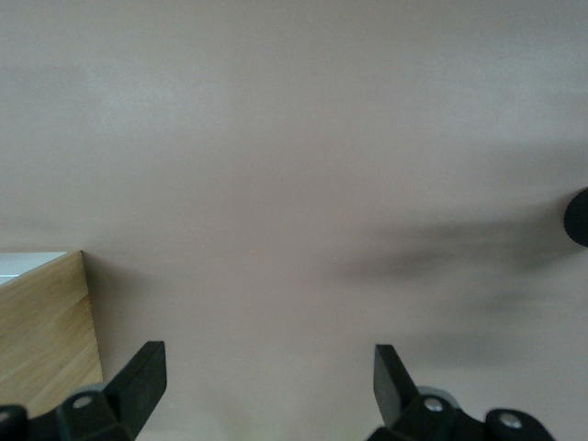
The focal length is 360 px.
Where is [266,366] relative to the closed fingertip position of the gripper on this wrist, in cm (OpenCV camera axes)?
(-3.9, 18.5, 43.7)

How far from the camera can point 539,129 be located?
50.7 cm

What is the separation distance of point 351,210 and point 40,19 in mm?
506

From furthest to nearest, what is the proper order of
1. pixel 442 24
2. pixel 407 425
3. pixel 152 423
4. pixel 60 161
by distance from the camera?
pixel 152 423, pixel 60 161, pixel 442 24, pixel 407 425

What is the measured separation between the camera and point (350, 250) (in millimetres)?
551

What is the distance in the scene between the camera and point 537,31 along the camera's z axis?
1.569ft

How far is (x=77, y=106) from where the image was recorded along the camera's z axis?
1.659 feet

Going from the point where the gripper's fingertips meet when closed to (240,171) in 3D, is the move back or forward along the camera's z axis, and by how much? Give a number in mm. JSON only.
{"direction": "forward", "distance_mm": 361}

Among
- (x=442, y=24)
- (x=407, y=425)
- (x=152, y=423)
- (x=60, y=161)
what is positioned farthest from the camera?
(x=152, y=423)

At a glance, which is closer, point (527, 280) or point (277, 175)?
point (277, 175)

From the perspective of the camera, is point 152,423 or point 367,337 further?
point 152,423

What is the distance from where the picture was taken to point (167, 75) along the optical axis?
0.495 meters

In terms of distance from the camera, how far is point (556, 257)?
55.1cm

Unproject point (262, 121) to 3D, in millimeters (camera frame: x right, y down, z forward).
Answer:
(-49, -143, 509)

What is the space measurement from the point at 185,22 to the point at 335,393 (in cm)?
62.4

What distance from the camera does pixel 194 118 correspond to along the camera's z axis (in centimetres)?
50.8

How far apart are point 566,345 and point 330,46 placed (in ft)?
2.002

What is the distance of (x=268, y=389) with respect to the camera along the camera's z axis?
611 millimetres

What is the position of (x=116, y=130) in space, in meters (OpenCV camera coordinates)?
(-0.262, -0.132, 0.513)

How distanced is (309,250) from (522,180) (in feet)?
1.096

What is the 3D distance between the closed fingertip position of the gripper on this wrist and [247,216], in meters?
0.388

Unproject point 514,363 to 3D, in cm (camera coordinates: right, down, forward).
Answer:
(36.7, 23.9, 59.4)

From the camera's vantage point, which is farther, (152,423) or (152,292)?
(152,423)

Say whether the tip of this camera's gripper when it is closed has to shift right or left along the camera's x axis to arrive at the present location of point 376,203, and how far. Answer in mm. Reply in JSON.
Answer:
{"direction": "right", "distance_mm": 131}

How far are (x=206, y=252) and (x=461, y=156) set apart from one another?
1.343 ft

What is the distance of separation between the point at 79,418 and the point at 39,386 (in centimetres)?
48.9

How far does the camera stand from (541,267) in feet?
1.820
